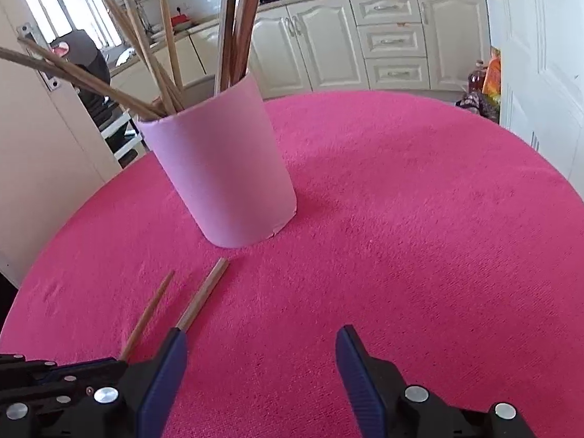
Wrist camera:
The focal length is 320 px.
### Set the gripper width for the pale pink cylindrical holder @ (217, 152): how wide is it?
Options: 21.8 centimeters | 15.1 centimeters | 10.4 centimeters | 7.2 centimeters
7.2 centimeters

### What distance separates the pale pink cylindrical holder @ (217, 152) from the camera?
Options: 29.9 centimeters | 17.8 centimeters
17.8 centimeters

